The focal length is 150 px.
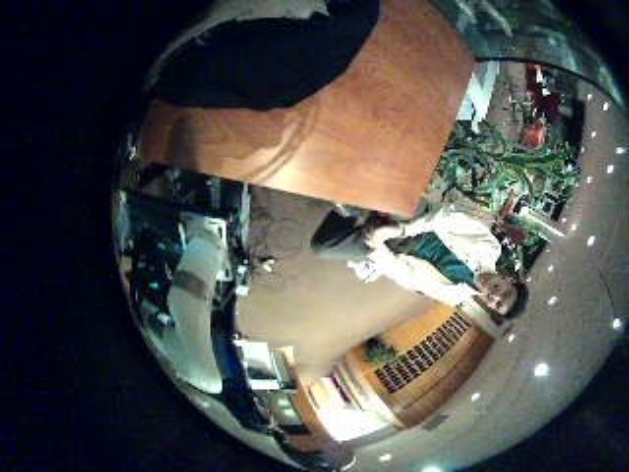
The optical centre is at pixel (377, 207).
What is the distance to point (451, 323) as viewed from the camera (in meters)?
3.909

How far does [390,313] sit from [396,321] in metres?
0.989

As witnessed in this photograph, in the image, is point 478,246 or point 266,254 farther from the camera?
point 266,254

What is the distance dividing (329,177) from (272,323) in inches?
87.72

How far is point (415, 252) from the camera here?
754 mm

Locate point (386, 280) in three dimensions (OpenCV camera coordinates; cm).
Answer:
(13.3, 109.9, 210.2)

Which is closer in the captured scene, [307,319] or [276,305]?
[276,305]

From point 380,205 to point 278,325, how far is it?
227.0 centimetres

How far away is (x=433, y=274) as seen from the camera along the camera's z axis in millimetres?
691

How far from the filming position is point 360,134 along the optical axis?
26.2cm

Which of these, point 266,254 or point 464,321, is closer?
point 266,254

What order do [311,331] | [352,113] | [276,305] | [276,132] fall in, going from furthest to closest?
1. [311,331]
2. [276,305]
3. [352,113]
4. [276,132]

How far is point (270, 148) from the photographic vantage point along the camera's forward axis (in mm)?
193

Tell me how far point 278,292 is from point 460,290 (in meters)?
1.595

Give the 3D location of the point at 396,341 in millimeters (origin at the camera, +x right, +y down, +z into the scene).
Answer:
(534, 3829, 3291)

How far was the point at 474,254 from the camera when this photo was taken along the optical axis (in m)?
0.621

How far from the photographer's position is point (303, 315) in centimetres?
151.3

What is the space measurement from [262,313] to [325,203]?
1551mm

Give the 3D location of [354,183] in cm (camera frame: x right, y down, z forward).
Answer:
(-4.7, -5.0, 30.2)

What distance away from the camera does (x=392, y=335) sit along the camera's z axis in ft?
11.289

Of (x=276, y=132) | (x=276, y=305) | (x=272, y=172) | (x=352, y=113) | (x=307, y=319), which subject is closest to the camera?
(x=276, y=132)

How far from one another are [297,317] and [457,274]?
77.83 inches

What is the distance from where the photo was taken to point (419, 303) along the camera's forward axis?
3680mm
